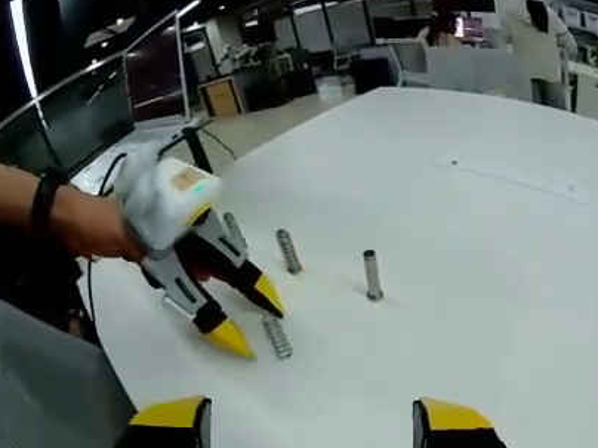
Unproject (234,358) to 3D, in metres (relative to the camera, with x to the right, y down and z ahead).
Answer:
(-0.065, 0.132, 0.285)

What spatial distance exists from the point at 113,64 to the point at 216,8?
221.7 cm

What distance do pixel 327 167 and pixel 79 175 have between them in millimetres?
633

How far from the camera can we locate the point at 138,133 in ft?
2.35

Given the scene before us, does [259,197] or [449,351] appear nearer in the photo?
[449,351]

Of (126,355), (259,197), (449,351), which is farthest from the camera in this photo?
(259,197)

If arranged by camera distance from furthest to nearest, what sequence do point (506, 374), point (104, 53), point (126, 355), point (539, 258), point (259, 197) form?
1. point (104, 53)
2. point (259, 197)
3. point (126, 355)
4. point (539, 258)
5. point (506, 374)

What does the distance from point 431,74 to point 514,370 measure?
1237mm

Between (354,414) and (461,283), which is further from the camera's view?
(461,283)

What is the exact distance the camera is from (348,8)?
186.94 inches

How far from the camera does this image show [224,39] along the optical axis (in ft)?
16.91

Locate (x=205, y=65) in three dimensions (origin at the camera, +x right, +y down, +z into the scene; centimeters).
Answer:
(-177.9, -309.5, 530.1)

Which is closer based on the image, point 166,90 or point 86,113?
point 166,90

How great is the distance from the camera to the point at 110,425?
0.24 m

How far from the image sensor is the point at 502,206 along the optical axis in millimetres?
376

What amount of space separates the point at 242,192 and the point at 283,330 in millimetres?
352

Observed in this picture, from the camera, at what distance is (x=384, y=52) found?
411.9 cm

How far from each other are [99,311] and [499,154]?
0.75 metres

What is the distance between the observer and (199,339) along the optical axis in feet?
1.04

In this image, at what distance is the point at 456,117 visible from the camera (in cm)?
70.1

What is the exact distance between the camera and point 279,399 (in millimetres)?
237

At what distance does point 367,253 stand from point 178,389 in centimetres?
23.0

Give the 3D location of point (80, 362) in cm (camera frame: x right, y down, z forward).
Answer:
(-27.5, 16.1, 29.2)
